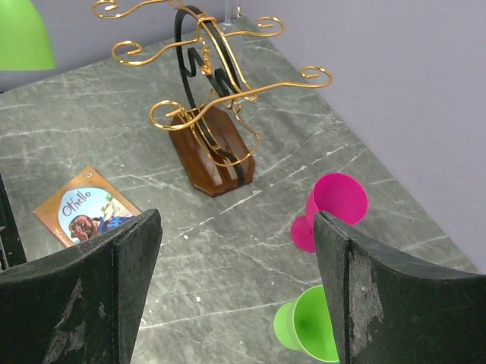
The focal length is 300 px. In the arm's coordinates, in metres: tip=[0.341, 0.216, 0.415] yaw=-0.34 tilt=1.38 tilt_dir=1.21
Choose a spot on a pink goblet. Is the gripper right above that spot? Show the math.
Pink goblet: at (338, 195)
Going straight down, the gripper lands at: (227, 302)
Gap right in the picture ≈ 0.170 m
Gap up in the picture ≈ 0.149 m
Picture right, in the arm's axes = (cos(yaw), sin(yaw)) = (cos(-0.34), sin(-0.34)) = (0.943, -0.333)
Picture up, in the arm's axes = (-sin(yaw), cos(yaw)) = (0.333, 0.943)
Move = gap right × picture right + gap up × picture up = 0.170 × (0.943, -0.333) + 0.149 × (0.333, 0.943) = (0.210, 0.084) m
Goal = tip + move = (0.341, 0.216) + (0.210, 0.084) = (0.551, 0.300) m
Distance to move = √(0.210² + 0.084²) = 0.226 m
Lined up (within 0.02 m)? 0.226 ≥ 0.02, so no
